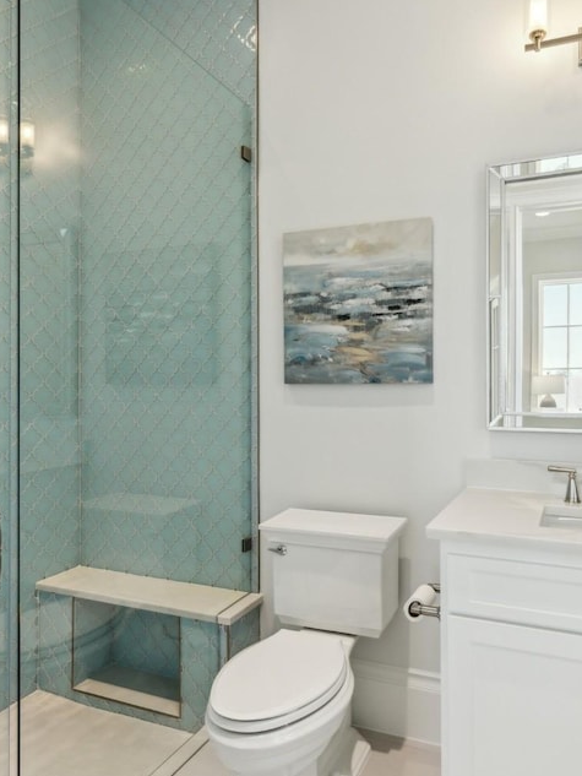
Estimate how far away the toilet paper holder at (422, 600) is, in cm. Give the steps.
Edges: (422, 584), (422, 618)
True span ≈ 8.9 cm
Span in the image = 618 - 584 = 34 px
Focal length ≈ 580 px
Distance = focal length × true span / span in the image = 580 × 8.9 / 34 = 151.8 cm
